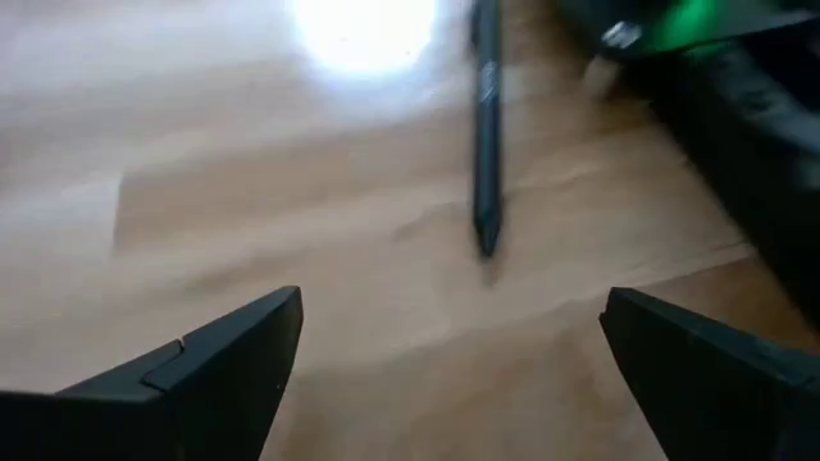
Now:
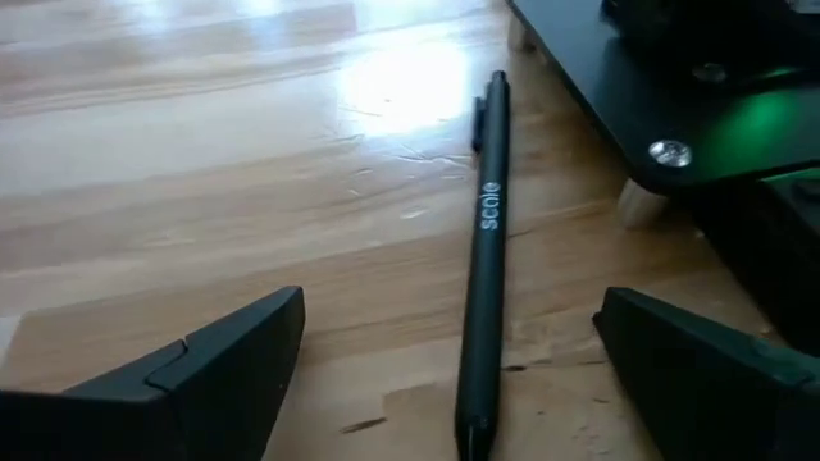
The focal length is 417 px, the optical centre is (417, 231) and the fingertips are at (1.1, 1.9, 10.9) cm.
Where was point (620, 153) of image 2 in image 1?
[587, 34]
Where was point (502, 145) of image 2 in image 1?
[495, 33]
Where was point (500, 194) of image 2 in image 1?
[494, 76]
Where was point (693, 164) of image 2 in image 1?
[640, 40]
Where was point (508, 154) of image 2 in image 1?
[499, 41]
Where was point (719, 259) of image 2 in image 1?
[658, 119]
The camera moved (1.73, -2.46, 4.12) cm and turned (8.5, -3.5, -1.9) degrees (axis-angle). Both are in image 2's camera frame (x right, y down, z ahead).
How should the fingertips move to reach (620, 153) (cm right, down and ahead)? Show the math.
Same point in image 1: (587, 34)
Lens distortion: small
With the camera's turn undone = (587, 34) rotated by (-8.5, 3.5, 1.9) degrees = (612, 107)
Parallax in y = 107 − 153 = -46 px
Pixels from centre = 107 − 231 = -124 px
Depth = (focal length × move down − pixels from centre × move ahead) ÷ parallax = (417 × (-2.46) − (-124) × 4.12) ÷ (-46) = (-1025.82 − (-510.88)) ÷ (-46) = -514.94 ÷ (-46) = 11.2 cm
Right of the camera = (x − centre x) × depth ÷ focal length = (620 − 417) × 11.2 ÷ 417 = 5.5 cm
Down from the camera = (y − centre y) × depth ÷ focal length = (153 − 231) × 11.2 ÷ 417 = -2.1 cm
From the fingertips = (right, down, depth) − fingertips = (5.5, -2.1, 11.2) − (1.1, 1.9, 10.9) = (4.4, -4.0, 0.3) cm
Between the fingers? no
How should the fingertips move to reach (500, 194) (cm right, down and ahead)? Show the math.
Same point in image 1: (494, 76)
Lens distortion: small
With the camera's turn undone = (494, 76) rotated by (-8.5, 3.5, 1.9) degrees = (521, 145)
Parallax in y = 145 − 194 = -49 px
Pixels from centre = 145 − 231 = -86 px
Depth = (focal length × move down − pixels from centre × move ahead) ÷ parallax = (417 × (-2.46) − (-86) × 4.12) ÷ (-49) = (-1025.82 − (-354.32)) ÷ (-49) = -671.5 ÷ (-49) = 13.7 cm
Right of the camera = (x − centre x) × depth ÷ focal length = (500 − 417) × 13.7 ÷ 417 = 2.7 cm
Down from the camera = (y − centre y) × depth ÷ focal length = (194 − 231) × 13.7 ÷ 417 = -1.2 cm
From the fingertips = (right, down, depth) − fingertips = (2.7, -1.2, 13.7) − (1.1, 1.9, 10.9) = (1.6, -3.1, 2.8) cm
Between the fingers? no
